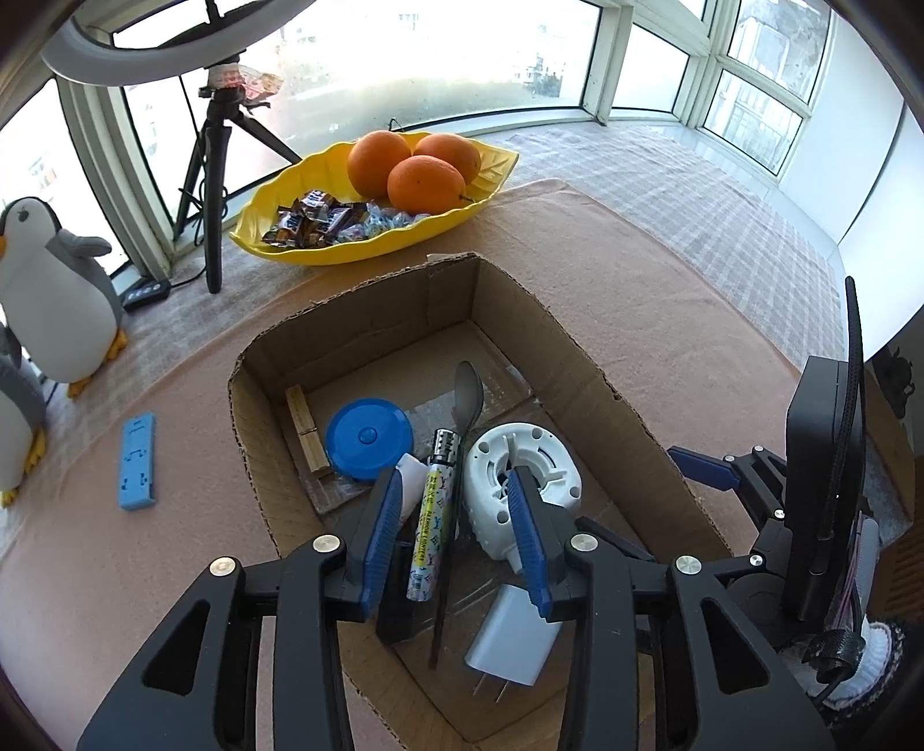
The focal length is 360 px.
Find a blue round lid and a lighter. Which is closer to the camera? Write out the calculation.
Blue round lid: at (370, 434), depth: about 19.2 cm
Lighter: at (431, 538), depth: about 15.0 cm
Compare the depths: 15.0 < 19.2
Closer to the camera: lighter
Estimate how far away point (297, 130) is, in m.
0.332
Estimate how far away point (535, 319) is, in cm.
20.1
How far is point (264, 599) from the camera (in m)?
0.062
